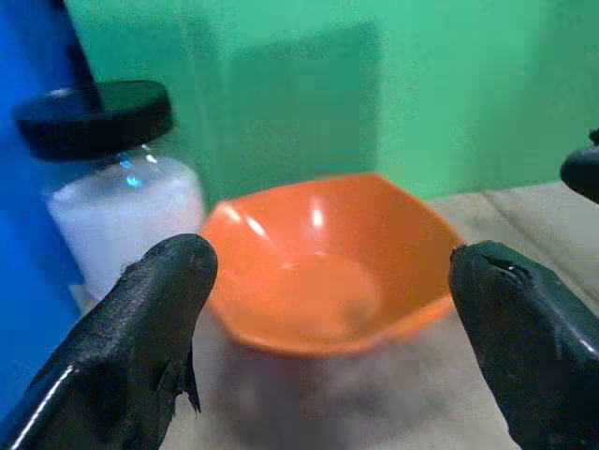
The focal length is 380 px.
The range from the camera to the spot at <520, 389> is 71 mm.
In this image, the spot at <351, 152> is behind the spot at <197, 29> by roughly 79 mm.
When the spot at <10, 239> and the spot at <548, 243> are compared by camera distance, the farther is the spot at <548, 243>.
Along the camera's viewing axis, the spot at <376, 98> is 335 mm out.
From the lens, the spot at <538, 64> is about 342 mm away.
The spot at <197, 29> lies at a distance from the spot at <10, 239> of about 191 mm.
